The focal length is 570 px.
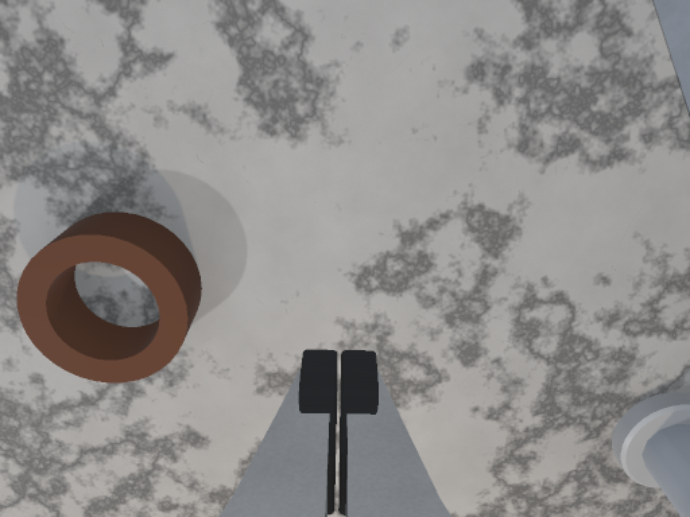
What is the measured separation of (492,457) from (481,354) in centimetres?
10.8

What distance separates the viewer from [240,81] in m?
0.38

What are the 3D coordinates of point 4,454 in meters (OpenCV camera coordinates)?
(-0.294, 0.169, 0.495)

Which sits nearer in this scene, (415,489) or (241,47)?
(415,489)

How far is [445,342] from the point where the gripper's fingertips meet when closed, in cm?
33.9

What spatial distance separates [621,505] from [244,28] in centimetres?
52.8

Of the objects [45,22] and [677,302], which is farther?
[677,302]

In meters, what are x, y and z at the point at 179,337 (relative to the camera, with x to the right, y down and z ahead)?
(-0.116, 0.055, 0.402)

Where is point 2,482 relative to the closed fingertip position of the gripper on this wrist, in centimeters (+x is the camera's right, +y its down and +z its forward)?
(-30.2, 17.0, 36.8)

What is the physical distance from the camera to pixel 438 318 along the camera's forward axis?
45.7 centimetres

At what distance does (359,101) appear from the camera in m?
0.39

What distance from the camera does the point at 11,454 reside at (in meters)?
0.50

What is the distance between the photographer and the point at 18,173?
40.3 cm

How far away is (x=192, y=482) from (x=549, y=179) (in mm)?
396

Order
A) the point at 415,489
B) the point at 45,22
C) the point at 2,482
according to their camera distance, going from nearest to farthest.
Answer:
1. the point at 415,489
2. the point at 45,22
3. the point at 2,482

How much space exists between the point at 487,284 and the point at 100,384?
32.3cm

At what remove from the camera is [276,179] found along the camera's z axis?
41.0 centimetres

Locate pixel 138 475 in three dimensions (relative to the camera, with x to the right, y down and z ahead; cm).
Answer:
(-18.3, 19.3, 50.9)

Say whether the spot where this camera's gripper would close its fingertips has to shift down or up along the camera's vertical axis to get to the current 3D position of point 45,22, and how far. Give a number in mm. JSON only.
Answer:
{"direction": "up", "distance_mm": 179}

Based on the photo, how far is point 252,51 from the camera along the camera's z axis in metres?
0.38

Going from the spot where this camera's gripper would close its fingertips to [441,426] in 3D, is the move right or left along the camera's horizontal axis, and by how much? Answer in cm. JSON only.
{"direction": "right", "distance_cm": 8.5}

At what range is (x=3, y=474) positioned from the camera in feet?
1.65

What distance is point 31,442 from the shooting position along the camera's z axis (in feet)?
1.61

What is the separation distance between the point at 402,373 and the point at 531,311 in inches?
4.55

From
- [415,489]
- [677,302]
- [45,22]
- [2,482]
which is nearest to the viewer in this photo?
[415,489]

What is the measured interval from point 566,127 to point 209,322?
0.30m

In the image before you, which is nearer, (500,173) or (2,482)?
(500,173)
